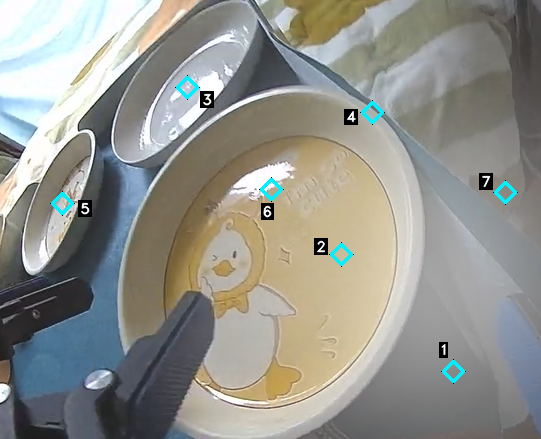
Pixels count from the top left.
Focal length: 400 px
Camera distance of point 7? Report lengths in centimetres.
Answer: about 50.5 centimeters
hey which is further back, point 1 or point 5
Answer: point 5
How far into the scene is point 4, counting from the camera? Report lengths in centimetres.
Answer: about 18.4 centimeters
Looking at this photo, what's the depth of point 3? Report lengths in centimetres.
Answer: about 37.3 centimeters
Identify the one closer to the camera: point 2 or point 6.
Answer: point 2
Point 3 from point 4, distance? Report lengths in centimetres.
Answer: about 24.4 centimeters
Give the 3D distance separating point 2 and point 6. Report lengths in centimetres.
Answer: about 6.7 centimeters
